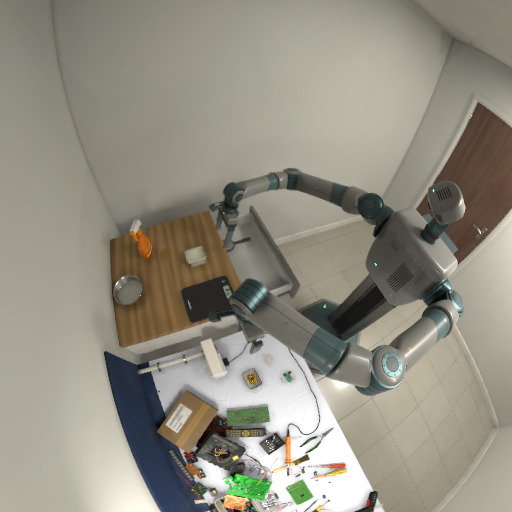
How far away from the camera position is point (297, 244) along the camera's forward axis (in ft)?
7.72

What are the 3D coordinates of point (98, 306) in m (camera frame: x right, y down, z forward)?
(-0.616, 0.198, 0.721)

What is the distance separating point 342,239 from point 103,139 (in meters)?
2.42

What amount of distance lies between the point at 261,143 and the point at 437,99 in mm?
1886

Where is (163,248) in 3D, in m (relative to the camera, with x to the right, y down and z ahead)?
(-0.473, -0.038, 1.090)

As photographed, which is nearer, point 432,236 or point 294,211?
point 432,236

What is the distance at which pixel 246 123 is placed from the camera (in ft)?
3.73

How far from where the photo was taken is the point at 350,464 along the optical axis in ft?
2.15

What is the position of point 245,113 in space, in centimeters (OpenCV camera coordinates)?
(-5.8, -78.9, 108.0)

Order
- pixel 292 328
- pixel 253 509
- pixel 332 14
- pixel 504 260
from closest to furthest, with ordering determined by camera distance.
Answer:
1. pixel 292 328
2. pixel 253 509
3. pixel 332 14
4. pixel 504 260

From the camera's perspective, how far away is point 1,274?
24.2cm

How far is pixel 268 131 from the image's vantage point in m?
1.23

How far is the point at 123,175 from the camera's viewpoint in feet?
3.46

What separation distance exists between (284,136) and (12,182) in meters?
1.40

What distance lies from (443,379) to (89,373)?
9.246ft

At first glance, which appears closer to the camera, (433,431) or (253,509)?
(253,509)

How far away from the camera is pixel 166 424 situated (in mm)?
699

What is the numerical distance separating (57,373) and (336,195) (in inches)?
43.37

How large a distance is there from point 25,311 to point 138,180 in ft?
3.33

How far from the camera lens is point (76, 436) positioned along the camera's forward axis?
0.27 meters

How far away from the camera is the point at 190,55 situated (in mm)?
707

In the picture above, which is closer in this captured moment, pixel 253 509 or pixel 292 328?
pixel 292 328

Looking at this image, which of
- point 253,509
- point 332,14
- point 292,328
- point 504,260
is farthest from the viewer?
point 504,260
